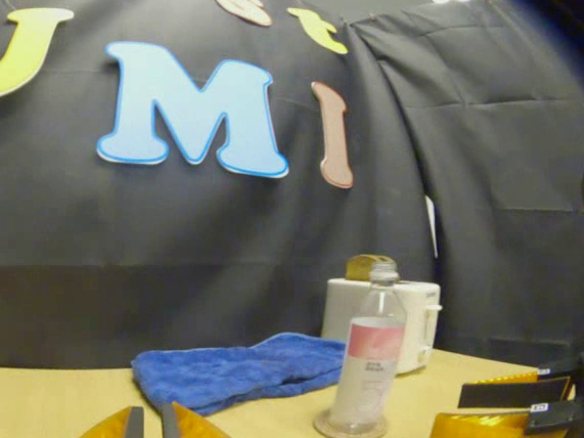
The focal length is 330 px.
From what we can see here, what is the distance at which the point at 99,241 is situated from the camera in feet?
1.44

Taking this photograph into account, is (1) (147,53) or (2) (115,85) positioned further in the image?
(1) (147,53)

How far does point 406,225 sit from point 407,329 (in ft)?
1.76

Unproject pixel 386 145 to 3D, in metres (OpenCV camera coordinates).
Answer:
(0.322, -0.264, 1.012)

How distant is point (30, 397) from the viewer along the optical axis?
9.65 inches

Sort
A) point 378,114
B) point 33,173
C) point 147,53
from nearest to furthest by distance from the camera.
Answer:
point 33,173
point 147,53
point 378,114

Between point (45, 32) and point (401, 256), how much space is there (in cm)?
107.8

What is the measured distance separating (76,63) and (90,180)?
0.29 m

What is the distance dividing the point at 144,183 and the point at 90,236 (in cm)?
13.9

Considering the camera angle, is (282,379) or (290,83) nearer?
(282,379)

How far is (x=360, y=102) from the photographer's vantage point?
0.99 metres

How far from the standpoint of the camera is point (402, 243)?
3.151 feet

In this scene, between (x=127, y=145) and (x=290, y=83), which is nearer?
(x=127, y=145)

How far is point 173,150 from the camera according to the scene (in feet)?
1.80

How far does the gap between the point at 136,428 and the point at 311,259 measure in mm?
630

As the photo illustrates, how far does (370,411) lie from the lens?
295mm

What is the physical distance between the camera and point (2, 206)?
1.130 feet

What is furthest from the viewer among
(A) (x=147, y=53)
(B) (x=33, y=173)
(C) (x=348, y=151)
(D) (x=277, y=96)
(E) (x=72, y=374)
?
(C) (x=348, y=151)

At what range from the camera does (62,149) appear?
1.391 feet

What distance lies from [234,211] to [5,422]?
0.53 metres

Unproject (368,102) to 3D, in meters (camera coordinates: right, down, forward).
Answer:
(0.292, -0.428, 1.020)

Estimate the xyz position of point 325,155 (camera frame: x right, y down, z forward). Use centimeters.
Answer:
(9.4, -17.7, 80.8)

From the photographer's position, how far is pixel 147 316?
467 millimetres
